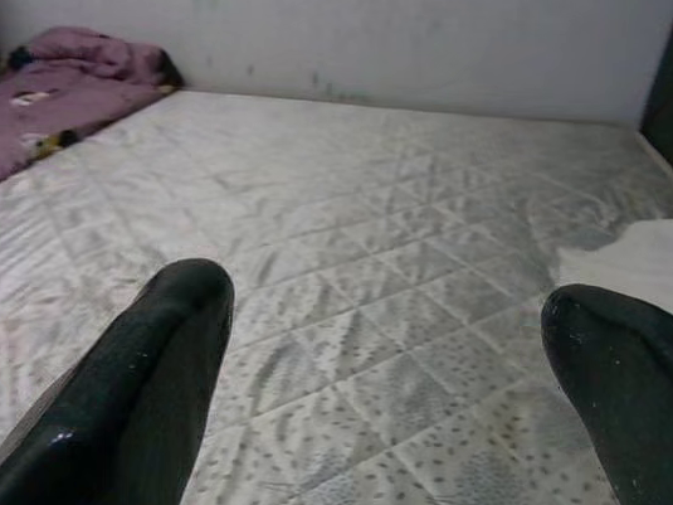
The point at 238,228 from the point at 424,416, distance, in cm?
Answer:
44.4
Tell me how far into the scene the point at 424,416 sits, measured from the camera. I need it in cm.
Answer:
50.5
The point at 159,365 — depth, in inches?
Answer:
2.7
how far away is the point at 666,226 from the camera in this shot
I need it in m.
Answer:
0.578
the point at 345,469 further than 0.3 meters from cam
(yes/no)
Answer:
Yes
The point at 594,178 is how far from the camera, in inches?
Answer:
39.3
